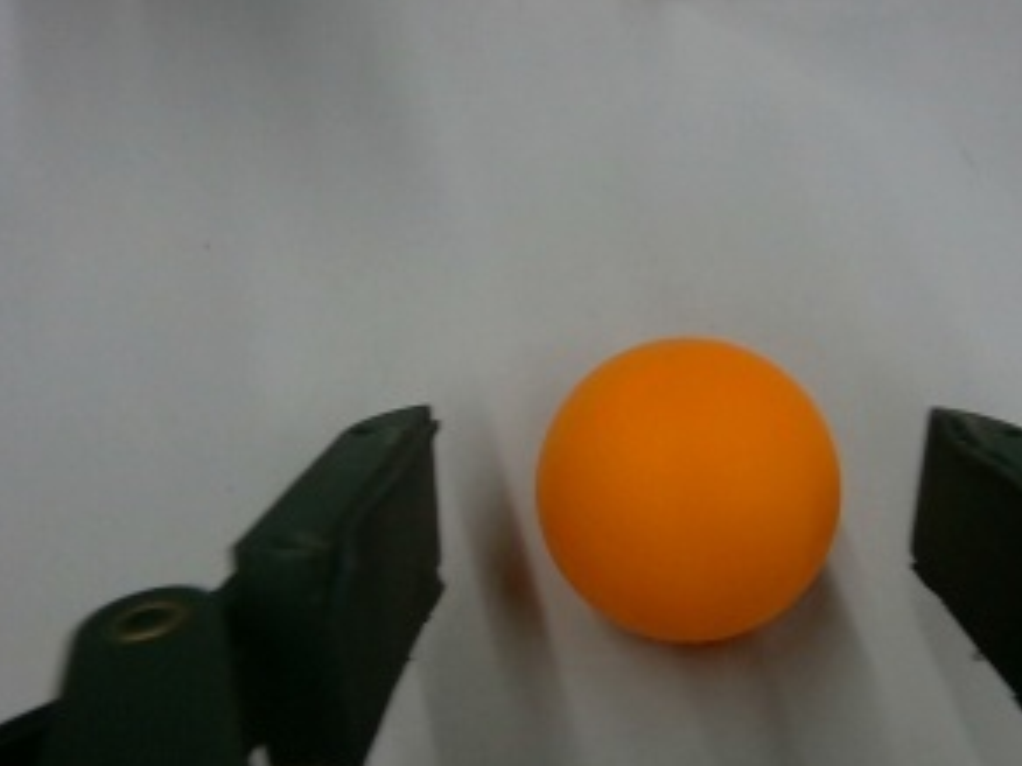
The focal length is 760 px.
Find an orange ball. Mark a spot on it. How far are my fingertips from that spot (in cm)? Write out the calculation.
Where the fingertips would meet: pixel (674, 456), depth: about 11.2 cm
Orange ball: pixel (687, 484), depth: about 8.6 cm
Ahead = object depth - fingertip depth = 8.6 - 11.2 = -2.6 cm
Right of the fingertips: about -0.1 cm
Down from the fingertips: about 0.2 cm
Straight-line distance = sqrt(ahead^2 + right^2 + down^2) = sqrt((-2.6)^2 + (-0.1)^2 + 0.2^2) = 2.6 cm
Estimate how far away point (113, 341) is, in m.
0.121
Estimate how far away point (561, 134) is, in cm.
14.4
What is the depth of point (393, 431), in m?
0.085
